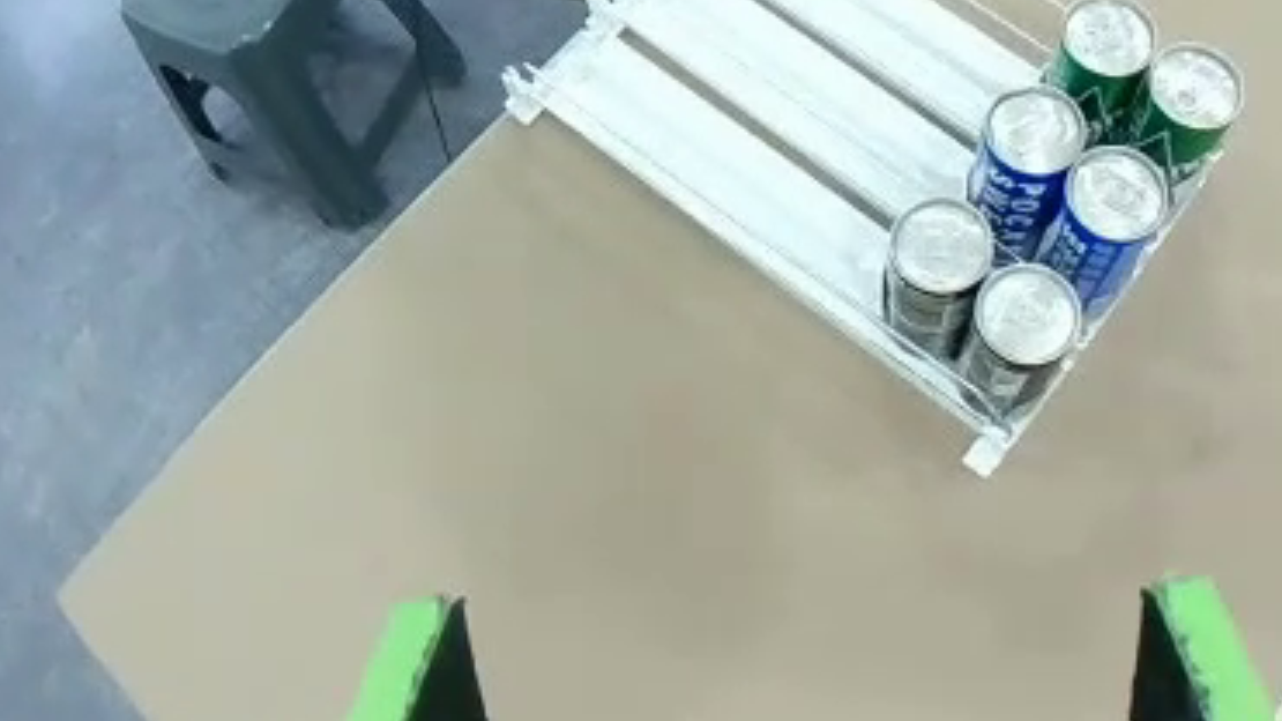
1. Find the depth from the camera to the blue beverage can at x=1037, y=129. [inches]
Approximately 24 inches.
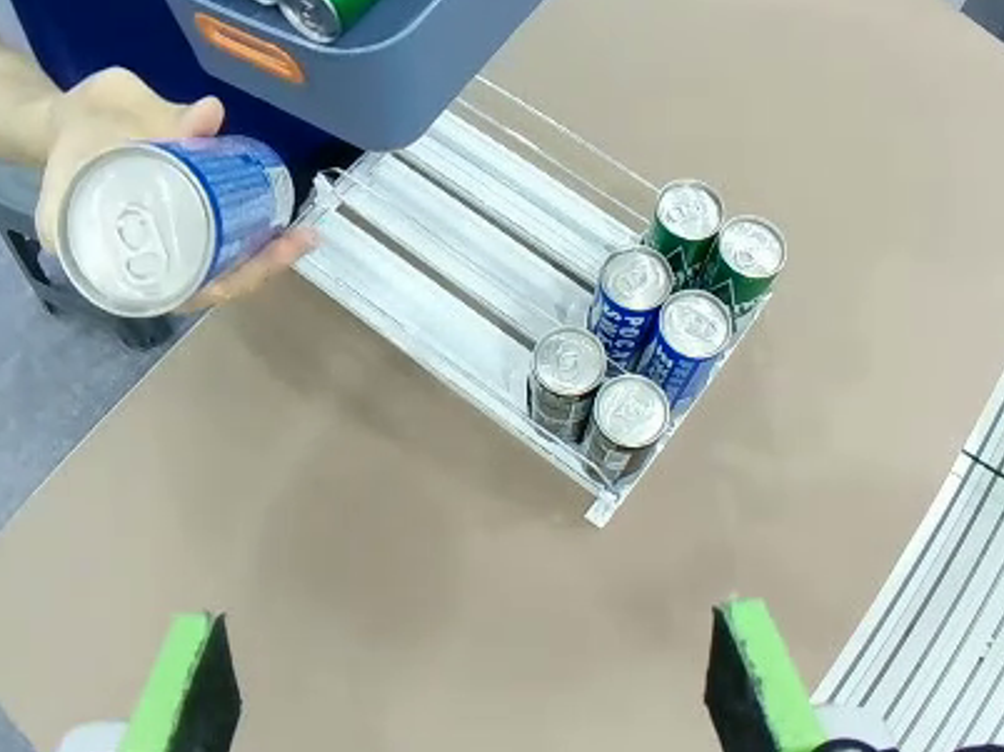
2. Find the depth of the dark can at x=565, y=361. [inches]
Approximately 24 inches.
